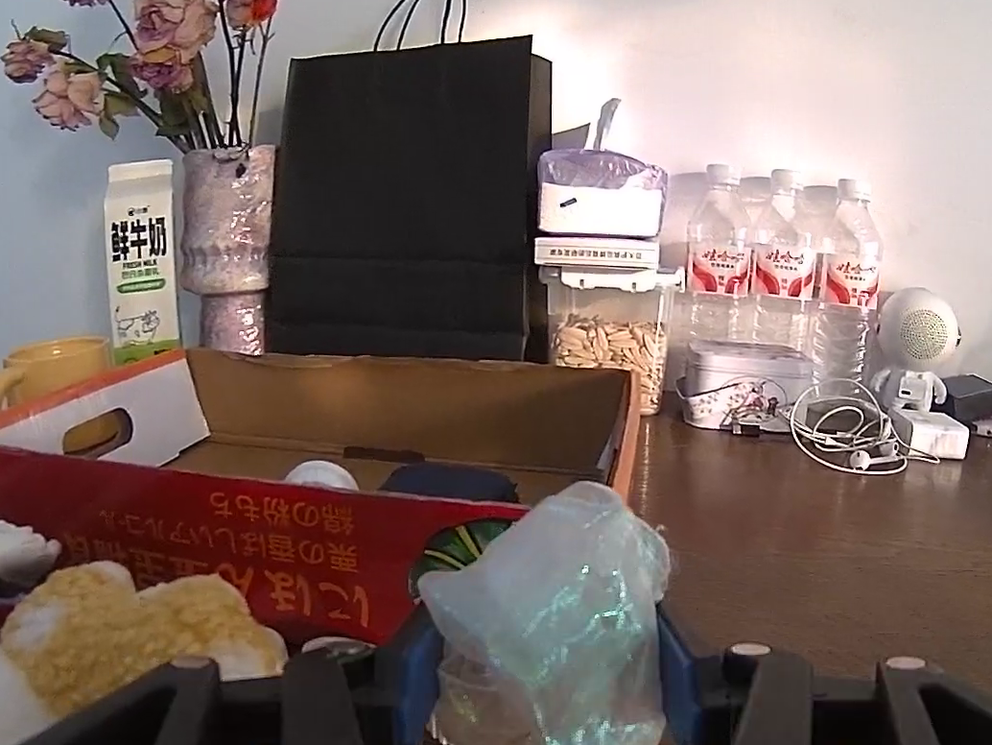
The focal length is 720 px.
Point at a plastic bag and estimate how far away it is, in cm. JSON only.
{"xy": [549, 625], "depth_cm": 12.3}
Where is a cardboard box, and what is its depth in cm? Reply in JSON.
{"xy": [187, 494], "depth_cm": 24.2}
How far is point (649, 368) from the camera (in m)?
0.59
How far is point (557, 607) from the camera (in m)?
0.12
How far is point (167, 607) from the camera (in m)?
0.16
